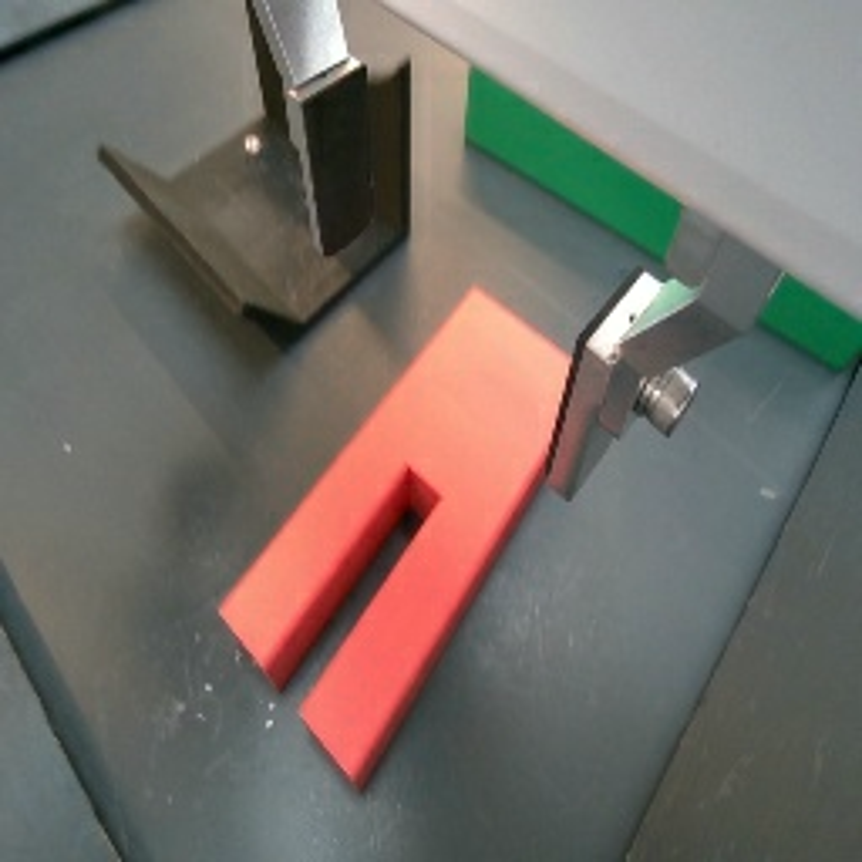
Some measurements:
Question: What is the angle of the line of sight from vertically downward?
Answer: 34 deg

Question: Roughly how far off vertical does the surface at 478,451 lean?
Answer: 90 deg

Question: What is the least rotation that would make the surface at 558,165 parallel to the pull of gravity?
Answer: 1 deg

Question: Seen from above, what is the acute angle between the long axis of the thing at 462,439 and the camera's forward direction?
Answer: 35 deg

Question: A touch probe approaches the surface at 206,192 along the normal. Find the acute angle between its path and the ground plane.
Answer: 90 deg

